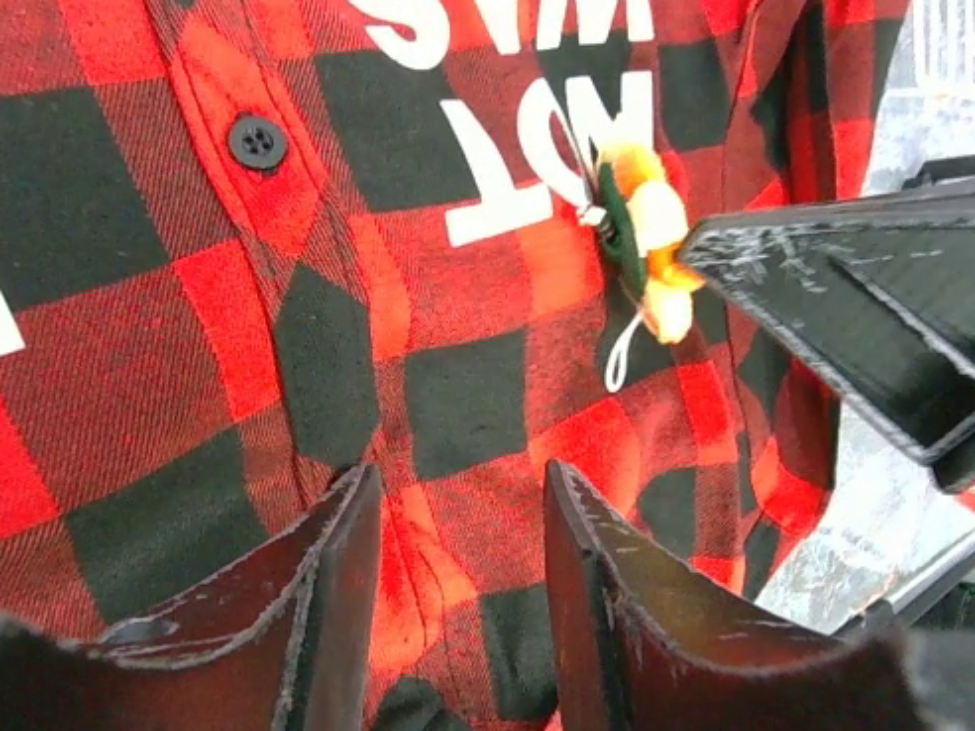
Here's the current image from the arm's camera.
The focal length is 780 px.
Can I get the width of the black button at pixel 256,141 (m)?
0.012 m
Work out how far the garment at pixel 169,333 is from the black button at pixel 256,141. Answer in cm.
4.7 cm
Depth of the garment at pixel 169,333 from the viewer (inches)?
6.0 in
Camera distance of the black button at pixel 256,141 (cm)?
16.8 cm
